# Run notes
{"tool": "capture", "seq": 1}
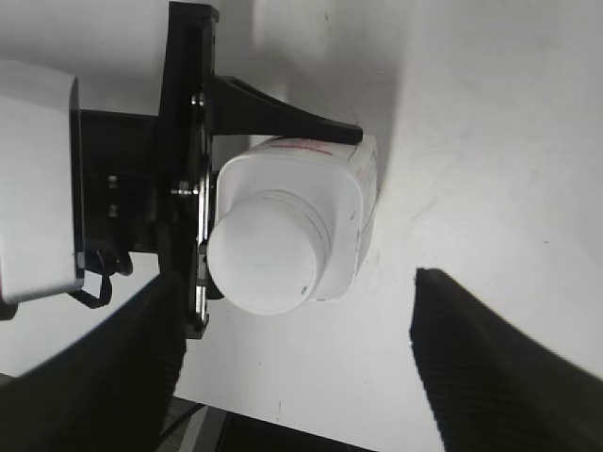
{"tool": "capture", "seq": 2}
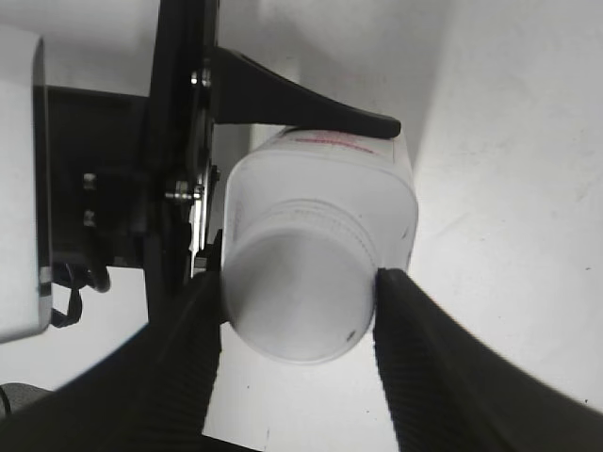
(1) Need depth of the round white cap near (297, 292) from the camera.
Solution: 11.5 cm
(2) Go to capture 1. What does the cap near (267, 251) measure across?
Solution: 4.4 cm
